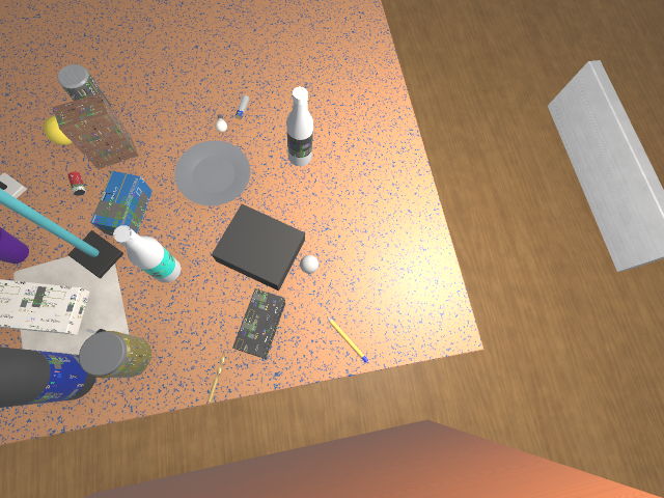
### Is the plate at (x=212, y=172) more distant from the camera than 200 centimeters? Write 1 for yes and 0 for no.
0

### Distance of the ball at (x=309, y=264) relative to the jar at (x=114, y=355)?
As the crow flies, the jar at (x=114, y=355) to the ball at (x=309, y=264) is 40.7 centimeters.

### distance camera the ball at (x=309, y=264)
Seen from the camera, the ball at (x=309, y=264) lies at a depth of 85.1 centimeters.

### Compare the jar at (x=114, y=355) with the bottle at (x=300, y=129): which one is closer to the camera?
Depth-wise, of the jar at (x=114, y=355) and the bottle at (x=300, y=129), the nearer is the jar.

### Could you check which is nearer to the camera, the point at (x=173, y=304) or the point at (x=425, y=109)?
Of the two, the point at (x=173, y=304) and the point at (x=425, y=109), the one nearest the camera is the point at (x=173, y=304).

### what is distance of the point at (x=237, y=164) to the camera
The point at (x=237, y=164) is at a depth of 95.1 centimeters.

